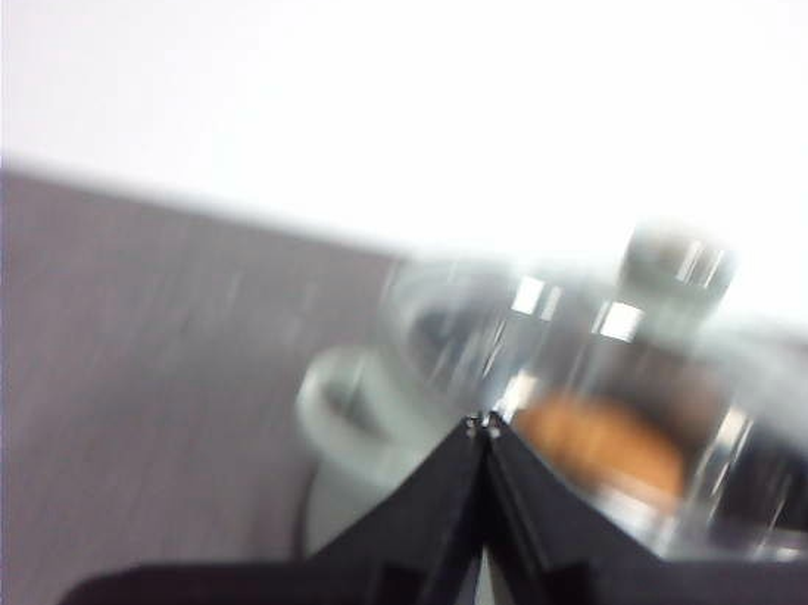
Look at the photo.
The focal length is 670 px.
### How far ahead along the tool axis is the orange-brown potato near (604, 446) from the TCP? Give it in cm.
Around 18.0 cm

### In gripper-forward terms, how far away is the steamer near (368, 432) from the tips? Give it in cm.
Around 10.0 cm

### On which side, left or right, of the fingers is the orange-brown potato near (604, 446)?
Right

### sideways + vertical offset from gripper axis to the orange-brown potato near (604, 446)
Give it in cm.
6.3 cm right; 12.0 cm down

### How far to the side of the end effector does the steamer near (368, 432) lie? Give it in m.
0.042 m left

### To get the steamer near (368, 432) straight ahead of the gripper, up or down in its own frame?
Down

